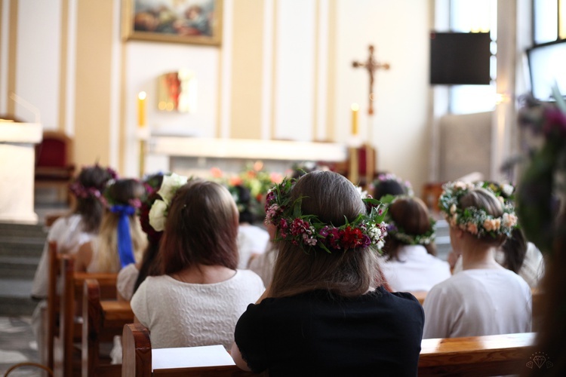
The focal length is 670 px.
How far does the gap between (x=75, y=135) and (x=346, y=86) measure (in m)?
4.64

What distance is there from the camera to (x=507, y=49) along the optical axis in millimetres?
9672

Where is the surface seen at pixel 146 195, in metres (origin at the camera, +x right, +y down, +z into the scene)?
(-0.65, 0.03, 3.22)

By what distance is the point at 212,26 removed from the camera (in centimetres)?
1092

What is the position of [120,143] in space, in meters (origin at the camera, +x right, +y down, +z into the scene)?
(-2.57, -0.71, 10.59)

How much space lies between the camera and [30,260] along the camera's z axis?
697 cm

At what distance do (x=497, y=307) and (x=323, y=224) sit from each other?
3.47 feet

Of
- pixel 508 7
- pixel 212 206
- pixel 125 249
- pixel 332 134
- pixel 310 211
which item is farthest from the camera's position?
pixel 332 134

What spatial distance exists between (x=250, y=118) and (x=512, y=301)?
29.8ft

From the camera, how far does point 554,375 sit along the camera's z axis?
784 millimetres

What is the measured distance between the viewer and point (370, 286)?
157 cm

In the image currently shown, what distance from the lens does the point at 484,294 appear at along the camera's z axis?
2.34 meters

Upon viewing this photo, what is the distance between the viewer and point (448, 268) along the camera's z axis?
345 centimetres

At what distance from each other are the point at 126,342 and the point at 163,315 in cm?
56

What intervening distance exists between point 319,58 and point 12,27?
194 inches

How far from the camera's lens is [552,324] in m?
0.79

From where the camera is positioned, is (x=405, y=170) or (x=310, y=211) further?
(x=405, y=170)

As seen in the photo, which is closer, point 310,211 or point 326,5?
point 310,211

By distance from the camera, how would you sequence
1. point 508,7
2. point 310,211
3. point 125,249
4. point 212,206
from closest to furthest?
1. point 310,211
2. point 212,206
3. point 125,249
4. point 508,7

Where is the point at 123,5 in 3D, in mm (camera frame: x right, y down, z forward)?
(-2510, -2878, 10547)

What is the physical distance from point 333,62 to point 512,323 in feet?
31.8

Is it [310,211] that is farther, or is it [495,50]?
[495,50]

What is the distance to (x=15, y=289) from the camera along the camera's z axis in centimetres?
618
